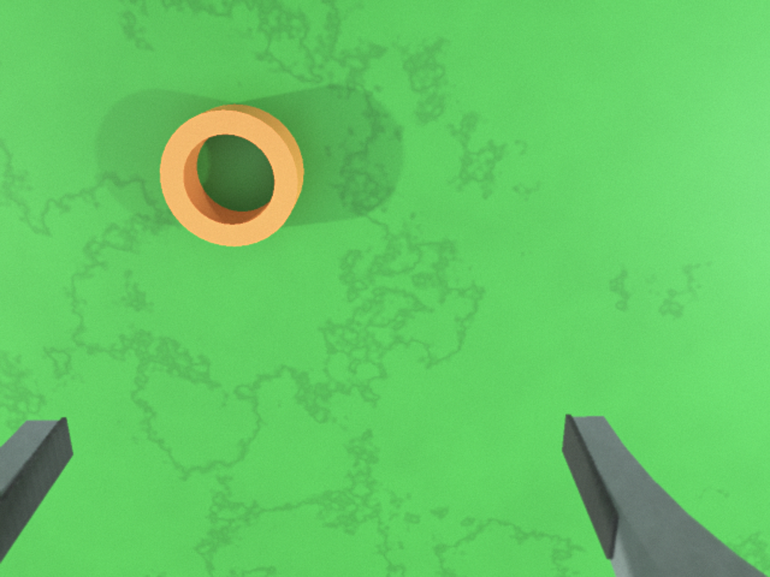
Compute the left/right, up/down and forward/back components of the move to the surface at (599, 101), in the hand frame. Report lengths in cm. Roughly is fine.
9 right, 3 up and 17 forward
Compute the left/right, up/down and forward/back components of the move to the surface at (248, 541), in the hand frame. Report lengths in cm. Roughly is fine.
5 left, 16 down and 16 forward
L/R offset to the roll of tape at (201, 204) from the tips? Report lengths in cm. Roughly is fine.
5 left
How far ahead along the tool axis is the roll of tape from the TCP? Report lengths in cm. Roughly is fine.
16
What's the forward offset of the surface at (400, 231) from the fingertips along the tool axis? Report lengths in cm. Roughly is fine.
17
